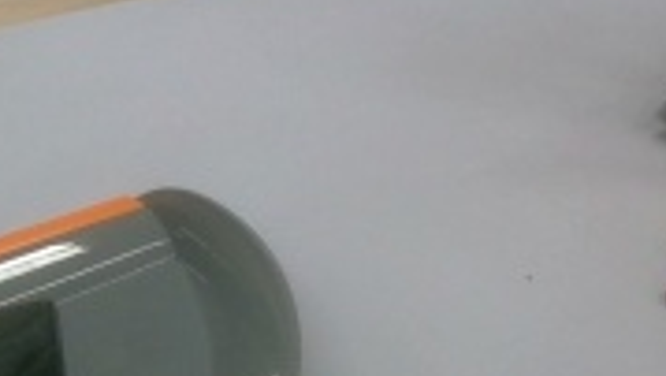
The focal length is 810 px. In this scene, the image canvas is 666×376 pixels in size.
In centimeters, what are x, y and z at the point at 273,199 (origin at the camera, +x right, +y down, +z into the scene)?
(-2.1, 0.5, 29.5)

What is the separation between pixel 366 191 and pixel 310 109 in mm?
66

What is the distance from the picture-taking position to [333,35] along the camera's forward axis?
42.4 cm

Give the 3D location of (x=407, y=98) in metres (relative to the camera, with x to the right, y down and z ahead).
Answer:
(0.034, -0.039, 0.371)

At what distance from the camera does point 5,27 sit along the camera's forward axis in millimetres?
401

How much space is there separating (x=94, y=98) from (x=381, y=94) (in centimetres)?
12.4

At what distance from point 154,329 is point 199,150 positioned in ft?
0.343

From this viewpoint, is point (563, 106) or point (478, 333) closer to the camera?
point (478, 333)

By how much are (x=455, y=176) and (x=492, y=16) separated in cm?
17.8

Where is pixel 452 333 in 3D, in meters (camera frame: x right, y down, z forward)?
(0.036, 0.044, 0.241)

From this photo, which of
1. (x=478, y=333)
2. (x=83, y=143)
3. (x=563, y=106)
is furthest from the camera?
(x=563, y=106)

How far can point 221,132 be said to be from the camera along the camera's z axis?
0.333m

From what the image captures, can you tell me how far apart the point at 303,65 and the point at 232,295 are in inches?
7.35

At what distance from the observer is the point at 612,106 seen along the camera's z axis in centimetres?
37.9

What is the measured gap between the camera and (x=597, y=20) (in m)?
0.473

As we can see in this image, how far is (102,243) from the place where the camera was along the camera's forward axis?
257 millimetres

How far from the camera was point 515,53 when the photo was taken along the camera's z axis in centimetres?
42.3

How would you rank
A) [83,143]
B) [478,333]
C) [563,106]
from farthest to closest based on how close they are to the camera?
[563,106] → [83,143] → [478,333]

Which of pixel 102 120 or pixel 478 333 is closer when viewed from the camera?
pixel 478 333

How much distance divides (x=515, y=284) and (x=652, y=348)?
1.84 inches

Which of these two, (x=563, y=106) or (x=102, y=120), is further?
(x=563, y=106)

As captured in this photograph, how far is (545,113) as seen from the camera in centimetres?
36.9

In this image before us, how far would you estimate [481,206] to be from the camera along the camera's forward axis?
0.987ft
